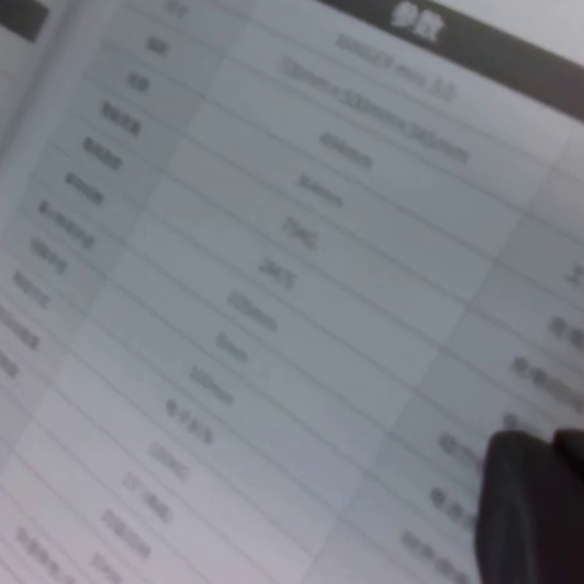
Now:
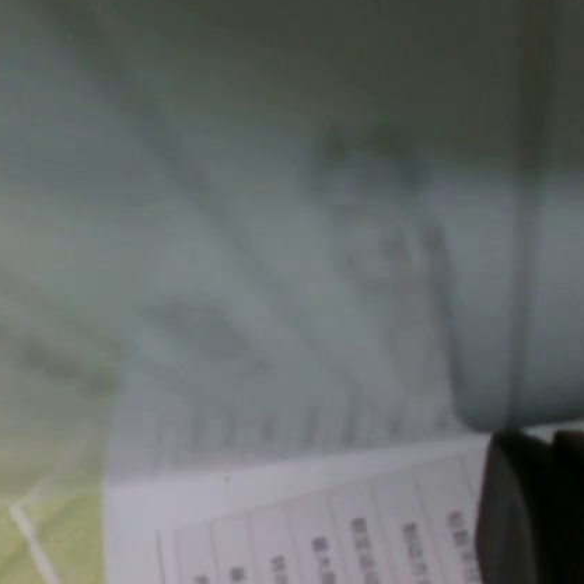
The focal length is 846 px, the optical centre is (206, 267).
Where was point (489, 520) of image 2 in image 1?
on the gripper
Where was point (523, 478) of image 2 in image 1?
on the gripper
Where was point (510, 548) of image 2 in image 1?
on the gripper
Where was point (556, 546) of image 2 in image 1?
on the gripper
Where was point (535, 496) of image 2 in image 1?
on the gripper
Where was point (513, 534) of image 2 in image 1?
on the gripper
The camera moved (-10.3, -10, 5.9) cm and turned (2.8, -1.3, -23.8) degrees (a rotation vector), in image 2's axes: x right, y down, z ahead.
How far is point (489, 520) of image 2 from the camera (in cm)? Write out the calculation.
Same point in image 1: it moves with the camera, so can't triangulate
Estimated depth ≈ 11.6 cm
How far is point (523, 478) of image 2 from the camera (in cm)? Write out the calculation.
Same point in image 1: it moves with the camera, so can't triangulate
Estimated depth ≈ 10.1 cm
